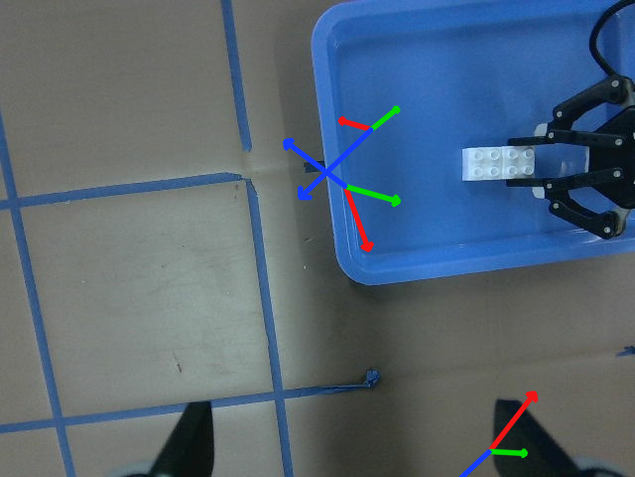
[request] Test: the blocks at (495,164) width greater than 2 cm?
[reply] yes
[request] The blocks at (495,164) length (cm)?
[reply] 6.9 cm
